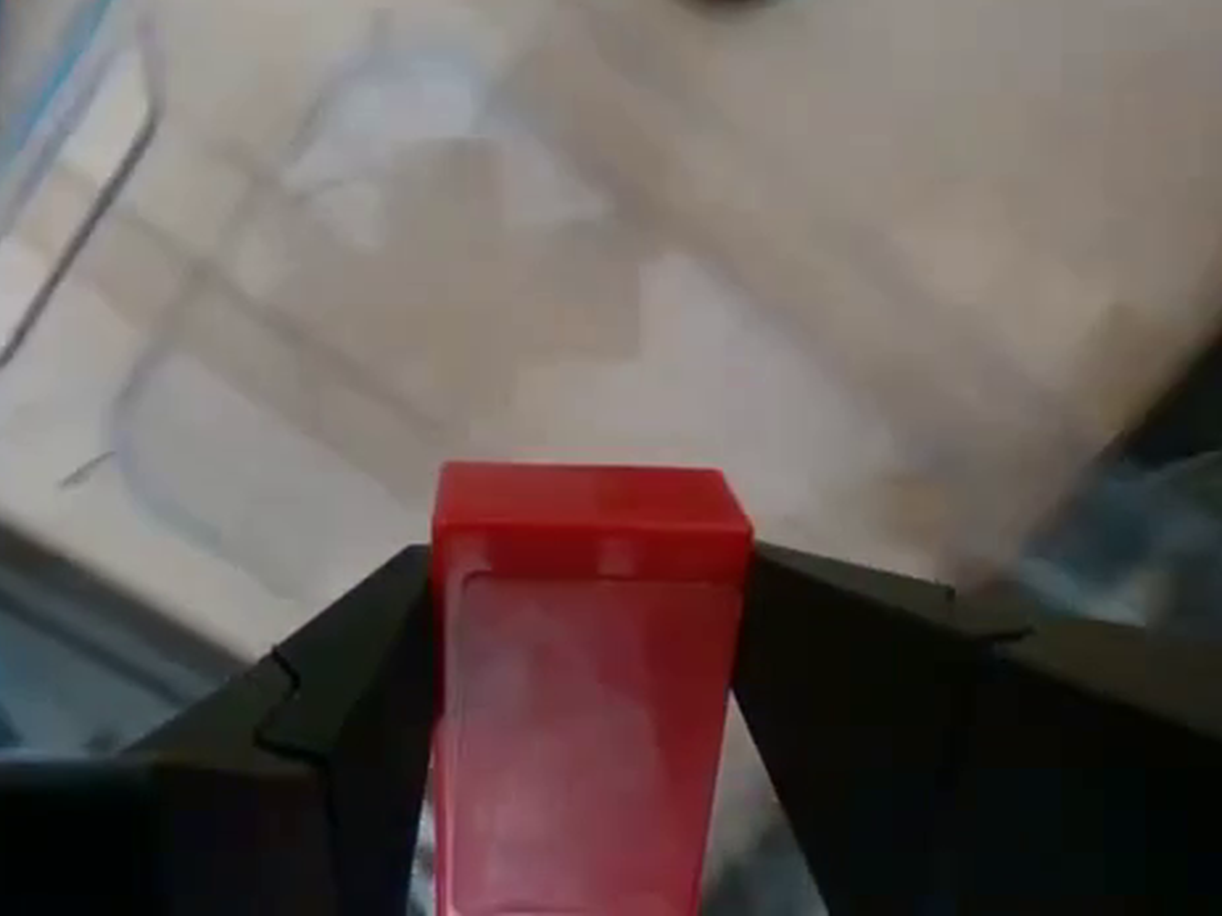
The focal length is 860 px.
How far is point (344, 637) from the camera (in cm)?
7.7
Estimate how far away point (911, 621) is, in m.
0.071
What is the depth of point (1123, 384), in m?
0.249
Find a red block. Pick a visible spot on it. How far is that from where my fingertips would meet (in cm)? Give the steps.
Where the fingertips would meet: pixel (592, 587), depth ≈ 10.9 cm
Red block: pixel (592, 555), depth ≈ 9.2 cm
Forward = object depth - fingertip depth = 9.2 - 10.9 = -1.7 cm
Right of the fingertips ≈ -0.2 cm
Down from the fingertips ≈ -0.6 cm
Total distance = sqrt(forward^2 + right^2 + down^2) = sqrt((-1.7)^2 + (-0.2)^2 + (-0.6)^2) = 1.8 cm
